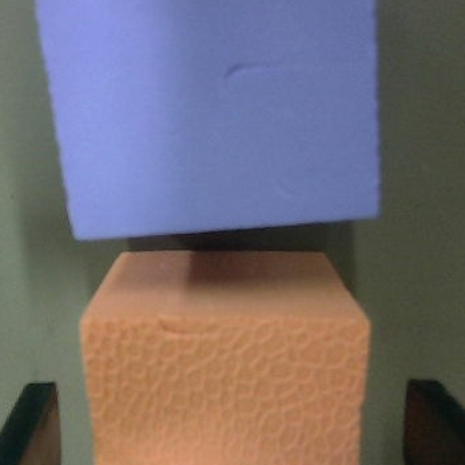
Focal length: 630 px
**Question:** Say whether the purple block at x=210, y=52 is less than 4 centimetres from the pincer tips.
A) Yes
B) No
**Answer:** B) No

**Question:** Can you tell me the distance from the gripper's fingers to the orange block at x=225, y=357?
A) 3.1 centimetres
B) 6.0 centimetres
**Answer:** A) 3.1 centimetres

